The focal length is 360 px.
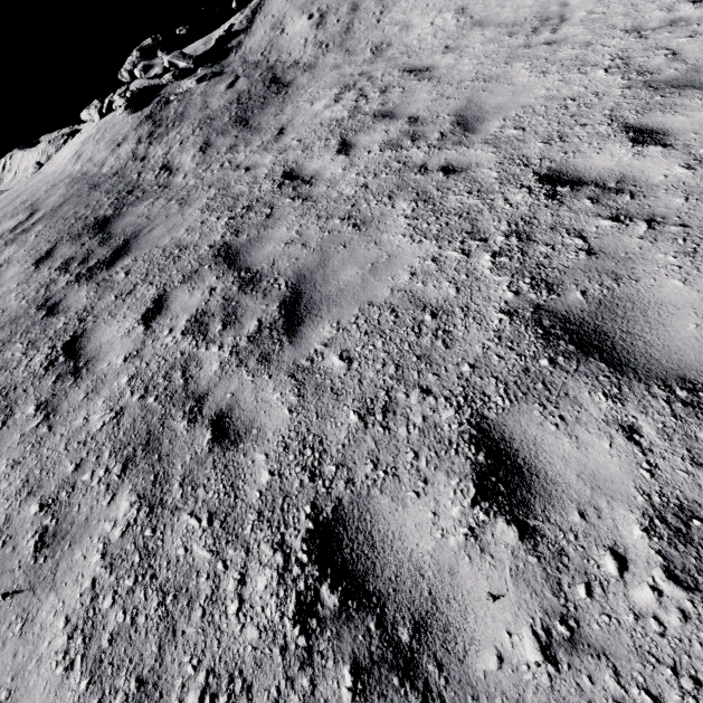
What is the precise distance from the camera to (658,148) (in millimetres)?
3619

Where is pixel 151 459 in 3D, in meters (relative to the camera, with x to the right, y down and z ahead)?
(-1.57, 0.85, 2.81)

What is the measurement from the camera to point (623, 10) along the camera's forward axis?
6145 mm

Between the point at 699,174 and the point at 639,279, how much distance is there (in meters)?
1.52

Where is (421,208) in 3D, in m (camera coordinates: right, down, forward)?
(0.84, -1.70, 4.24)

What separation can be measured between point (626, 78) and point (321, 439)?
239 inches

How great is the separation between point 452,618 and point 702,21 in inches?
317

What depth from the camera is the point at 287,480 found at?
2.39 metres

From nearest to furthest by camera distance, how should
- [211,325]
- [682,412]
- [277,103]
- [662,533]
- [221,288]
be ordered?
[662,533], [682,412], [211,325], [221,288], [277,103]

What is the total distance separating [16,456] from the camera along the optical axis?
3239 millimetres

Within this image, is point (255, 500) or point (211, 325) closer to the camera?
point (255, 500)

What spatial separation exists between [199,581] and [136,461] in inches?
47.0

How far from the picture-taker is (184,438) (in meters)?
2.86

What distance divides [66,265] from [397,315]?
20.2 feet

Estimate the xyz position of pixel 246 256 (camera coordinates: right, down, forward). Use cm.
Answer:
(-136, -123, 462)

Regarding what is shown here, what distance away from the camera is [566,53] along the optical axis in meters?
5.80

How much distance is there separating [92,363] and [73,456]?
124 cm

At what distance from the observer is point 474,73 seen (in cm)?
650

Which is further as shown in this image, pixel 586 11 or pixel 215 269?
pixel 586 11

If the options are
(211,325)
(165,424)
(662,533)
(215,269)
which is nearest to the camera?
(662,533)

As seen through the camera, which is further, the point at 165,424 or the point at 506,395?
the point at 165,424

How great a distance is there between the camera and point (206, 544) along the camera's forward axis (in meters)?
2.24

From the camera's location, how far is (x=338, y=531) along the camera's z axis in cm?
209
